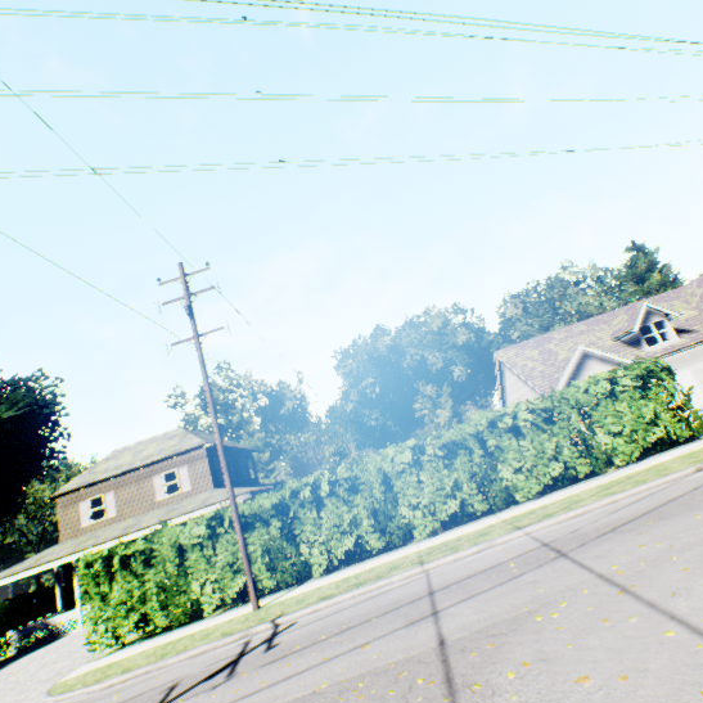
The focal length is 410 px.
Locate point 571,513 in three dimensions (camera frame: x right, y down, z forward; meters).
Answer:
(5.62, 4.14, 10.48)

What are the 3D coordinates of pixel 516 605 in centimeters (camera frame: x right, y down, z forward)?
(260, 402, 654)

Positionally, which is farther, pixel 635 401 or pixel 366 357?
pixel 366 357

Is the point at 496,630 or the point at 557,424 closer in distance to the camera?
the point at 496,630

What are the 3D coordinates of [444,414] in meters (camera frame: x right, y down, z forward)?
(8.43, 5.73, 37.20)

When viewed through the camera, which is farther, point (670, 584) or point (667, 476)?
point (667, 476)

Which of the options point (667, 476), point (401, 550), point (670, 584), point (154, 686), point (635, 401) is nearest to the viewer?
point (670, 584)

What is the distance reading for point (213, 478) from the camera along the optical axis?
27661 mm

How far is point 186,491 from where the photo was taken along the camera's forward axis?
89.5ft

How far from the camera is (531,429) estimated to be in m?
14.3

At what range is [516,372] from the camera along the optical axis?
1081 inches

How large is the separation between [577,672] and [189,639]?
36.0 ft

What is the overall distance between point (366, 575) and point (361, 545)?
2507 mm

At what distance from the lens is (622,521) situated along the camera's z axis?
28.6 ft

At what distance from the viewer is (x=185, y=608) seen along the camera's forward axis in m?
13.8

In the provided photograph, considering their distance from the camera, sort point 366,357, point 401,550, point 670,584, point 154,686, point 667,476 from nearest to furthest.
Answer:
1. point 670,584
2. point 154,686
3. point 667,476
4. point 401,550
5. point 366,357

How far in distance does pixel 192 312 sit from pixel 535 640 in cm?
1358

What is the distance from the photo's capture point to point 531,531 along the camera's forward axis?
34.3ft

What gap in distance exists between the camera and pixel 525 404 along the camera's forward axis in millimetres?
14543

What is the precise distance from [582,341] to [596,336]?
3.51 feet

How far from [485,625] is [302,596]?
7.09m

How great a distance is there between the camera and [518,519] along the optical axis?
38.3ft

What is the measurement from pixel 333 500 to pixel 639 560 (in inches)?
375
